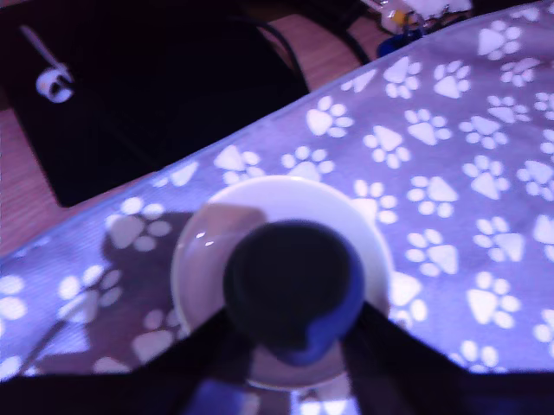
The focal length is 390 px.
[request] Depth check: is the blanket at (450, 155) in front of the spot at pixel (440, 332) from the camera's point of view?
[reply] no
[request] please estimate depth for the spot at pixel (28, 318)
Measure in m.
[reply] 0.186
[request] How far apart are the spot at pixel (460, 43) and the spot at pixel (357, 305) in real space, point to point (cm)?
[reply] 26.5
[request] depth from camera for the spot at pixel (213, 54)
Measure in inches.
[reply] 11.2
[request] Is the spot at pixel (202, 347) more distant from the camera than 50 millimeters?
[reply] yes
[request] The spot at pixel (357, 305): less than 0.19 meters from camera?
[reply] yes
